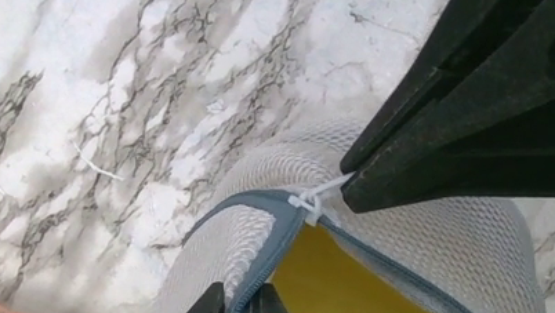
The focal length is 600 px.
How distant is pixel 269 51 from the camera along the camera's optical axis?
36.7 cm

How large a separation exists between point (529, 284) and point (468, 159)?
0.079 meters

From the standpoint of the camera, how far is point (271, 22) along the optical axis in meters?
0.370

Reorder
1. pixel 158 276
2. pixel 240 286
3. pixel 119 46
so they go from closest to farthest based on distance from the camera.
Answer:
pixel 240 286, pixel 158 276, pixel 119 46

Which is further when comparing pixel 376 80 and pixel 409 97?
pixel 376 80

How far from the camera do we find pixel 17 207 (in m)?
0.372

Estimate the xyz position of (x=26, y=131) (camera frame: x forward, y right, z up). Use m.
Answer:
(0.379, -0.159, 0.015)

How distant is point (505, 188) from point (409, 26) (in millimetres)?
220

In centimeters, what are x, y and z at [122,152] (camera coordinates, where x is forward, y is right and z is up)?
(36.9, -9.6, 0.2)

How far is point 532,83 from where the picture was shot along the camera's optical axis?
10.9cm

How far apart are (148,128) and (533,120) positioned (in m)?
0.270

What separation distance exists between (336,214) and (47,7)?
0.298 meters

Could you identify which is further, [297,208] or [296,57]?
[296,57]

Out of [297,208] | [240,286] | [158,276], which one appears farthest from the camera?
[158,276]

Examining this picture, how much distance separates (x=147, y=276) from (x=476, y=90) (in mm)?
274

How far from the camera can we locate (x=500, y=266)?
19.3 cm

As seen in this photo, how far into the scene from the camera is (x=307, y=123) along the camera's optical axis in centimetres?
35.7

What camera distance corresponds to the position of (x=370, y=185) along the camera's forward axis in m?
0.156

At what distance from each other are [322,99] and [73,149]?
15.7 cm

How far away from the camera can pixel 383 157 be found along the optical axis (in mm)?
149

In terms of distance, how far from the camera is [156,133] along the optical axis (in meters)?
0.368

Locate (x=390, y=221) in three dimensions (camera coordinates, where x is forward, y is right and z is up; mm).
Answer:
(176, 33, -19)
